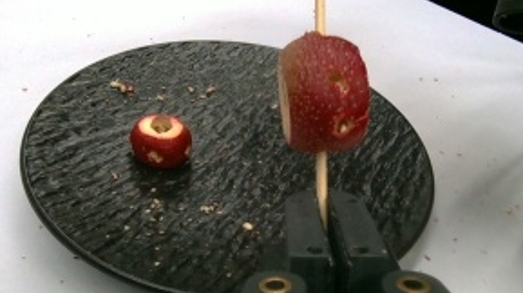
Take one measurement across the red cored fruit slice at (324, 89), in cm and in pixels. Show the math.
Actual span ≈ 2.6 cm
Opposite edges: (320, 34), (329, 151)
Span in the image = √((329 − 320)² + (151 − 34)²) = 117 px
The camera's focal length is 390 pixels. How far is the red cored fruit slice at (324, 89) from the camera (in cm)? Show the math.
Distance = focal length × actual span ÷ span in the image = 390 × 2.6 ÷ 117 = 8.7 cm
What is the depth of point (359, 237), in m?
0.08
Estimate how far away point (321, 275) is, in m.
0.08
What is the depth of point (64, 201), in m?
0.16
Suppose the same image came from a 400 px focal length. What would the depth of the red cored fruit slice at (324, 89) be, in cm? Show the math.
Distance = focal length × actual span ÷ span in the image = 400 × 2.6 ÷ 117 = 8.9 cm
